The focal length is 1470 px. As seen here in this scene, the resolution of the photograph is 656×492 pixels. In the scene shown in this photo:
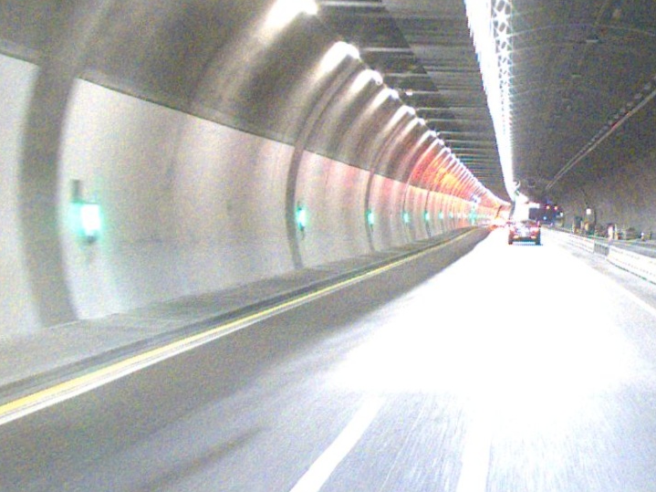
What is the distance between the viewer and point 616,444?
9934 millimetres

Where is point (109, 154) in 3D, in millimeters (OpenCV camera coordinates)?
(-3058, -1234, 21629)

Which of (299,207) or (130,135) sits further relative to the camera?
(299,207)

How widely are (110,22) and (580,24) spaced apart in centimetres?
3430

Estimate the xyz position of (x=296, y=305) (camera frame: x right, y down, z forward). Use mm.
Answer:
(-517, 951, 25086)

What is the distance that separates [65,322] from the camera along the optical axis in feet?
62.1

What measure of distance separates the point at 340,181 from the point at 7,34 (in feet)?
106

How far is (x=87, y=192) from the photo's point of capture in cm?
2070

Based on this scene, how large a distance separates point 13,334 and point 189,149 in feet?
32.3

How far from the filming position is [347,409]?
38.8ft

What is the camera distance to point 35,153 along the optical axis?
18575mm

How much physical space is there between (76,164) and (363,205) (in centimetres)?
3671

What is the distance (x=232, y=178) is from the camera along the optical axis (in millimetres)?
30570

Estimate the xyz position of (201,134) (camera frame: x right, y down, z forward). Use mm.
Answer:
(-2235, -1909, 27040)

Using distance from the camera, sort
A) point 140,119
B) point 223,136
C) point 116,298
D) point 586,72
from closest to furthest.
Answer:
point 116,298, point 140,119, point 223,136, point 586,72

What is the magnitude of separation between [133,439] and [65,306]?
29.6 feet

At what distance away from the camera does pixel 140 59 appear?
21727mm

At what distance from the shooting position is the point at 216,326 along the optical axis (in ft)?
67.6

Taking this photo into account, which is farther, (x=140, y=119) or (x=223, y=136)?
(x=223, y=136)

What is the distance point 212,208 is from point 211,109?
230cm

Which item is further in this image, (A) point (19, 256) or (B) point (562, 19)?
(B) point (562, 19)

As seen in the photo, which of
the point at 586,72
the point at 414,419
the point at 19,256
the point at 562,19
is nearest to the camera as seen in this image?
the point at 414,419

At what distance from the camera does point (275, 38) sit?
28540mm
